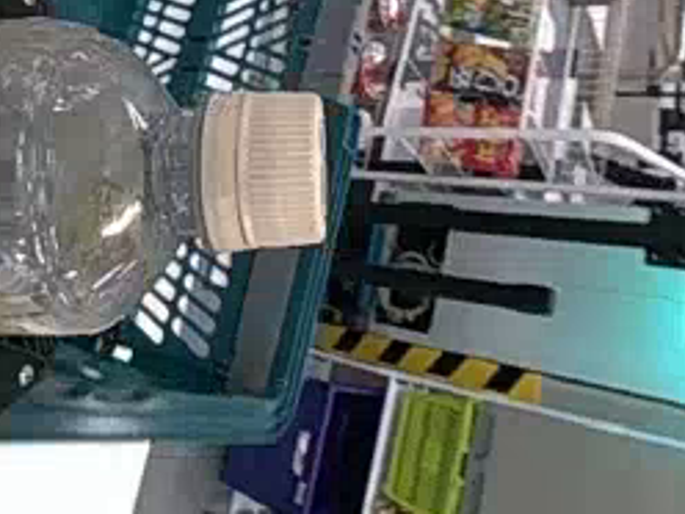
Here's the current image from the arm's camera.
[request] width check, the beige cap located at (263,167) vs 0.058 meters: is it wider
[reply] No.
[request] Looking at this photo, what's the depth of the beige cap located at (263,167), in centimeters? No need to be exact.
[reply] Approximately 12 centimeters.
